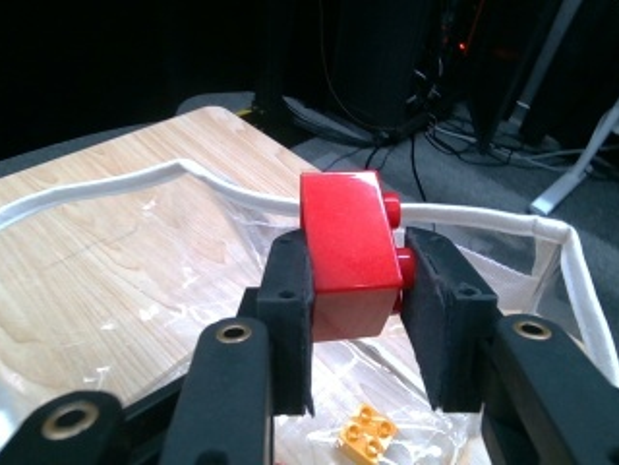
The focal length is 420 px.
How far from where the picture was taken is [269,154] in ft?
1.787

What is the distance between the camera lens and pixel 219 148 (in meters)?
0.542

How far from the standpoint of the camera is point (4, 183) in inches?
18.11

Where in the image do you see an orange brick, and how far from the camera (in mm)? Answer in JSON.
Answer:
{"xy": [362, 429], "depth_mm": 291}

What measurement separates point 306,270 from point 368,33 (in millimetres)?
1538

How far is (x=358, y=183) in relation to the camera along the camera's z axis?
0.410ft

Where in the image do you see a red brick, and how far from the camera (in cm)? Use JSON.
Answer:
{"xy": [351, 252], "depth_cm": 10.2}

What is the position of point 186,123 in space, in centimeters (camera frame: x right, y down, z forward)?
(-16.6, -14.8, 57.6)

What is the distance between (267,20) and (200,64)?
0.940ft

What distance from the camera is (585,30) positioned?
5.085 feet

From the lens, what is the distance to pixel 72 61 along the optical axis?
125.4cm

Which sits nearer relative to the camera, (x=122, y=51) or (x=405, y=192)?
(x=122, y=51)

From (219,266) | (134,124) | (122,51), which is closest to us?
(219,266)

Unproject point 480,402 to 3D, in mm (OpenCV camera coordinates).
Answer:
(33, 32, 79)

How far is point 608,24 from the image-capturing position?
4.970 feet

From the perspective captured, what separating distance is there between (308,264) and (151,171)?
0.495 feet

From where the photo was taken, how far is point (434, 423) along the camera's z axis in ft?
1.034

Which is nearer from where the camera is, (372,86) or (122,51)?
(122,51)

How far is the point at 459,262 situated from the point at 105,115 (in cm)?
155.2
